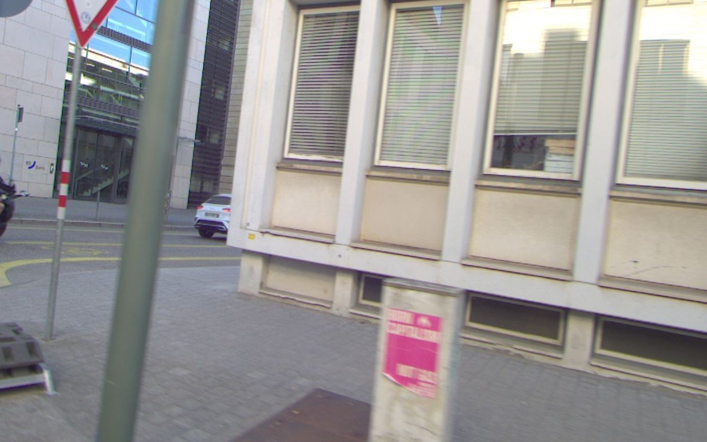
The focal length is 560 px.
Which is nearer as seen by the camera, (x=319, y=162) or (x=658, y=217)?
(x=658, y=217)

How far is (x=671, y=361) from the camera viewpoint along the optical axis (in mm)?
5789

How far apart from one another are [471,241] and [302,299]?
2202mm

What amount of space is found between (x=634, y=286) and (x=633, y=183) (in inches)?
38.4

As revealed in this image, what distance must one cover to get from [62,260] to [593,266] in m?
8.14

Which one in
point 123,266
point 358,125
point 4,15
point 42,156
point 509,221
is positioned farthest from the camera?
point 42,156

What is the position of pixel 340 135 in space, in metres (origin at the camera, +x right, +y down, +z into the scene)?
(-0.18, -1.05, 7.19)

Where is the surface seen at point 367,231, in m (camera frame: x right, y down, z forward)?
(0.15, 0.12, 6.93)

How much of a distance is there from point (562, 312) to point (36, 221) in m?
14.9

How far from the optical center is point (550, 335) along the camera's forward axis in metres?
6.25

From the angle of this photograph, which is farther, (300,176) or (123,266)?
(123,266)

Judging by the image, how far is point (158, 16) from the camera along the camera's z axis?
2462 millimetres

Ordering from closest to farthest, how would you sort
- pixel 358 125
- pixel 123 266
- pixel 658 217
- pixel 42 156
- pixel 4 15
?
pixel 4 15, pixel 658 217, pixel 358 125, pixel 123 266, pixel 42 156

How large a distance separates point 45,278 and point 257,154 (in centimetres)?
353

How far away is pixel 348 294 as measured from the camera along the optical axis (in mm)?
6905

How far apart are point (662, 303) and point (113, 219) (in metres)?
17.6

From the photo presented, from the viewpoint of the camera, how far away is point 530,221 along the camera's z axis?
6.20 metres

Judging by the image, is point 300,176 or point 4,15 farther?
point 300,176

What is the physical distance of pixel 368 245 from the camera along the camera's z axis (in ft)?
22.2

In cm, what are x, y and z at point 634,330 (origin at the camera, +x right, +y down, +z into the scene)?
(271, 103, 585)

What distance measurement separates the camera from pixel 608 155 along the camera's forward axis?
571cm

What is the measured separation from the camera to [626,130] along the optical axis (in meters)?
5.94

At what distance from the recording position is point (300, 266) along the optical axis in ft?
24.1
